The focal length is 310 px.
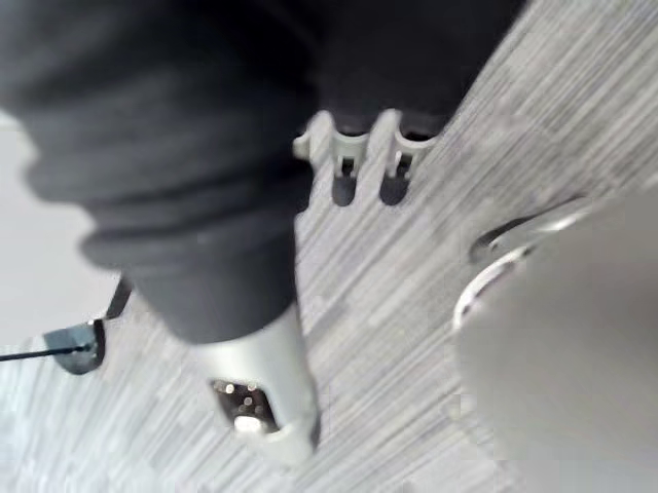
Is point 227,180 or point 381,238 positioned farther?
point 381,238

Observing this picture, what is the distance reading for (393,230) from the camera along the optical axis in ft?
1.886

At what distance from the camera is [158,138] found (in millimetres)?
41

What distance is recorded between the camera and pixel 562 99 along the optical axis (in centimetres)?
45.2

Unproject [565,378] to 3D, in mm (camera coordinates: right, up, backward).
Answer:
(106, -54, -138)

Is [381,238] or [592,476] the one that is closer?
[592,476]

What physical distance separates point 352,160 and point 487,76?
475mm

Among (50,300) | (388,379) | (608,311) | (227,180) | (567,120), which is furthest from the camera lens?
(50,300)

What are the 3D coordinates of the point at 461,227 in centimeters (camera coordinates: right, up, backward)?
(23.1, 4.8, -52.8)

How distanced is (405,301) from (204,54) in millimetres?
581

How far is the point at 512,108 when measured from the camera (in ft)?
1.566

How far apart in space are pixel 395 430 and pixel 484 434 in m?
0.162

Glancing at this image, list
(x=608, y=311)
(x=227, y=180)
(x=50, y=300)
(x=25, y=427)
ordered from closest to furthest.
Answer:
(x=227, y=180), (x=608, y=311), (x=50, y=300), (x=25, y=427)

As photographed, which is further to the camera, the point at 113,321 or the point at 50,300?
the point at 113,321

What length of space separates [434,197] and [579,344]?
0.427 m

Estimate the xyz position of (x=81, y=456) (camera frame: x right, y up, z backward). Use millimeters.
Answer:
(-896, -745, -1154)

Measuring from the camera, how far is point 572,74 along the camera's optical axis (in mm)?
444

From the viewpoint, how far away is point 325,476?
717mm

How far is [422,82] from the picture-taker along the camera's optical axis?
77 mm

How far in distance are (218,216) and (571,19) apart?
0.620 metres

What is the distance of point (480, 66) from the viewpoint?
0.076 metres

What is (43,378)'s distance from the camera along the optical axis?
1.176 meters

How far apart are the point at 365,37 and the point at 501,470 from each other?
2.369 ft
